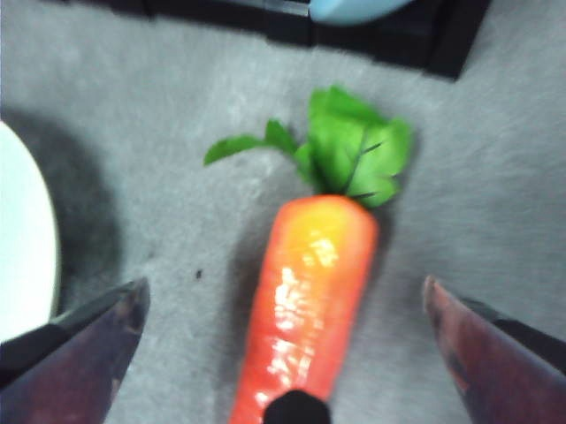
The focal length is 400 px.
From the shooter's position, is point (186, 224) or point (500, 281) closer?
point (500, 281)

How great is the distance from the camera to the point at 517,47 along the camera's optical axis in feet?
0.627

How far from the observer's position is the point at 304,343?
0.131 m

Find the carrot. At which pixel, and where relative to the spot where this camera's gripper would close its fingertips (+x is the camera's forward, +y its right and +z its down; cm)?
(310,299), offset (0.0, 0.7, 0.4)

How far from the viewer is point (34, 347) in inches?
3.34

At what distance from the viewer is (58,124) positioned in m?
0.205

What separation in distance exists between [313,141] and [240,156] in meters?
0.046

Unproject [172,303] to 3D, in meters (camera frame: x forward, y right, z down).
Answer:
(0.172, -0.050, 0.040)

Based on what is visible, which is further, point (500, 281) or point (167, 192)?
point (167, 192)

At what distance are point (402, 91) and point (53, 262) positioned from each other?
6.68 inches

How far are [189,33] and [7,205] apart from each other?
0.410 feet

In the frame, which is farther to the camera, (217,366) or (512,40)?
(512,40)

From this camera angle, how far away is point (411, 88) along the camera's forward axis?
0.626 ft

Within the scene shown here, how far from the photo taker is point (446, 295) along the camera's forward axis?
0.390ft

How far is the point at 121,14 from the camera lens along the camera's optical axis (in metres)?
0.222

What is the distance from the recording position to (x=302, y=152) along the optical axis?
0.498 feet

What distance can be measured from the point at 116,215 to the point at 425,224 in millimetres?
140

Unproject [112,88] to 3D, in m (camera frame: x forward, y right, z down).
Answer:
(0.208, -0.092, -0.064)
